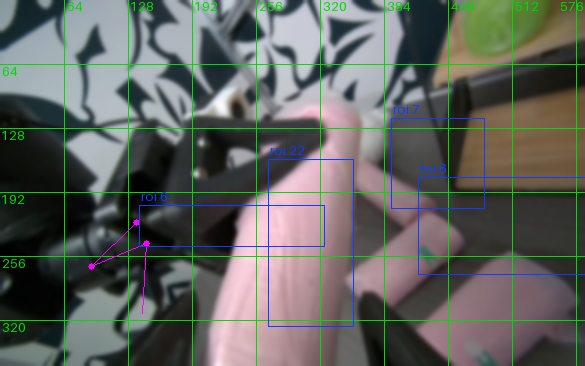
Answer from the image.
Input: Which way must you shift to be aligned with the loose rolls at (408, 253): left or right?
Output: Right.
